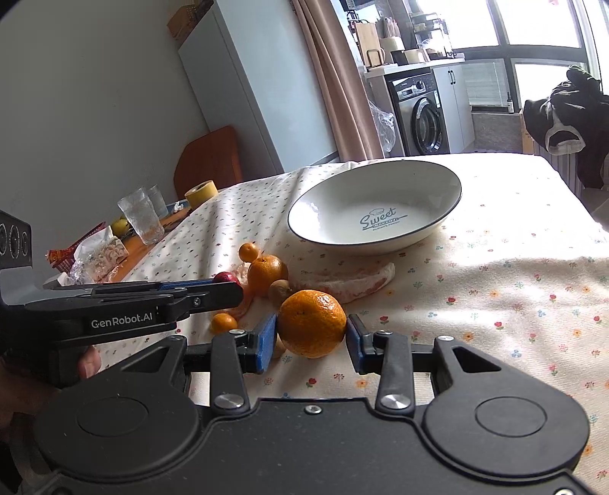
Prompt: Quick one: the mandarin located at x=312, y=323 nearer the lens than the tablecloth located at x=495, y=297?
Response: yes

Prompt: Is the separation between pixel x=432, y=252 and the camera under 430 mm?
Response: yes

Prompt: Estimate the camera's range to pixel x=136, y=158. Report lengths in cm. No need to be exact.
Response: 115

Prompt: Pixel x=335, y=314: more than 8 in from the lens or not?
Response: no

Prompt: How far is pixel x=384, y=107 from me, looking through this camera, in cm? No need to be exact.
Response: 146

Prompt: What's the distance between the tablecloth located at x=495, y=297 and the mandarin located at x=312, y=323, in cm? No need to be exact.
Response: 15

